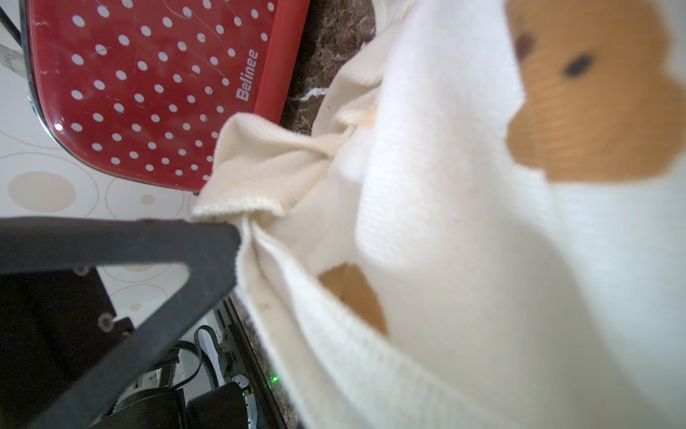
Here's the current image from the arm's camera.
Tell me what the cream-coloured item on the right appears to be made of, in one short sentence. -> It appears to be made of soft, knitted fabric.
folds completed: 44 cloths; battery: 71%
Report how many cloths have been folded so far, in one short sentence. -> 44 cloths have been folded so far.
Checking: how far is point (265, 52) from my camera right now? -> Depth: 23.0 cm.
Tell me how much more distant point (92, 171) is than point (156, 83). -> Roughly 14.7 cm.
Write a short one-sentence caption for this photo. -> A dark gripper holds the edge of a cream cloth with brown printed shapes beside a red Belinee item.
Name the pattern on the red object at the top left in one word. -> Dots
